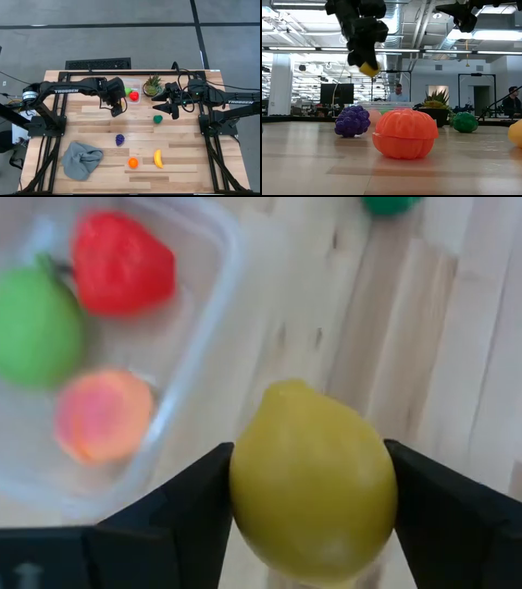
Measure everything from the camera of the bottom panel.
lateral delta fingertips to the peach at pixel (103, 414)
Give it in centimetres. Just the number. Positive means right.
-10.1
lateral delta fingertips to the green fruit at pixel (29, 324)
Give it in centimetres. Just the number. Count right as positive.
-13.8
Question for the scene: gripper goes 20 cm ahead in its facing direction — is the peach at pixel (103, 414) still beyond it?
No.
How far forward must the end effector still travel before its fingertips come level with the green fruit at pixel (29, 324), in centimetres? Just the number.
8.8
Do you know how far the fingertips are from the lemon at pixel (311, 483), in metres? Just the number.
0.031
